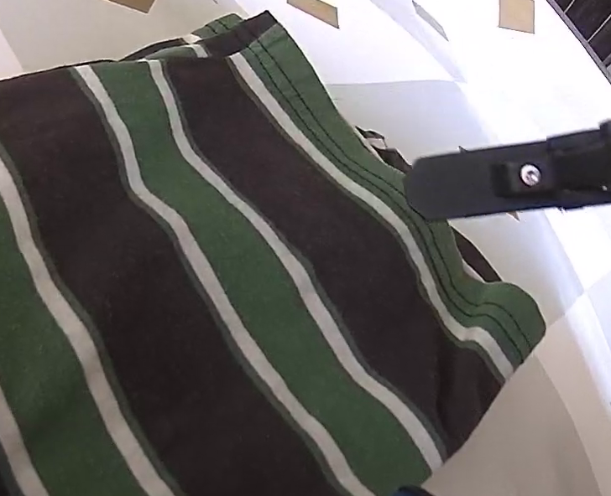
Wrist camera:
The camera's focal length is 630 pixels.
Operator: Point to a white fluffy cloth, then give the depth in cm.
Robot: not found
Operator: Measure the straight-line distance from the surface at <602, 450> to the surface at <202, 95>.
Robot: roughly 26.8cm
Operator: What's the depth to the surface at <5, 477>?
Robot: roughly 12.3cm
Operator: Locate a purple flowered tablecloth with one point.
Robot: not in frame
Operator: Say the depth of the striped garment seen at <120, 307>.
Robot: roughly 15.8cm
